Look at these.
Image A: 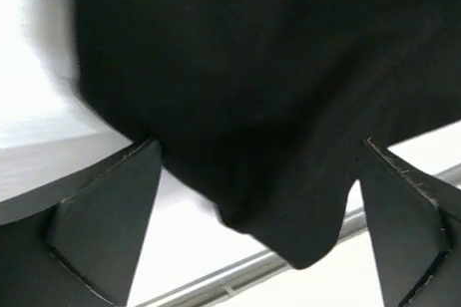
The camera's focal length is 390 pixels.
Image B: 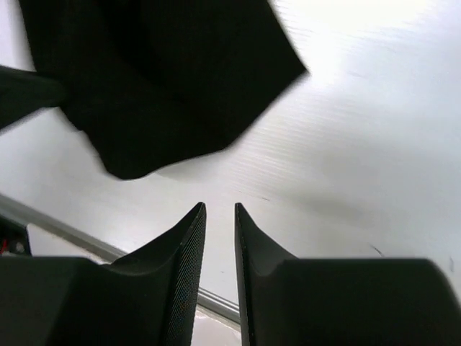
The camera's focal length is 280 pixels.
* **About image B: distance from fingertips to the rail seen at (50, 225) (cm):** 43.7
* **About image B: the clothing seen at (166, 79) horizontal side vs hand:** left
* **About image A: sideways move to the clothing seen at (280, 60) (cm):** right by 0.9
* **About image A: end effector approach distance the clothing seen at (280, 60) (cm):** 4.7
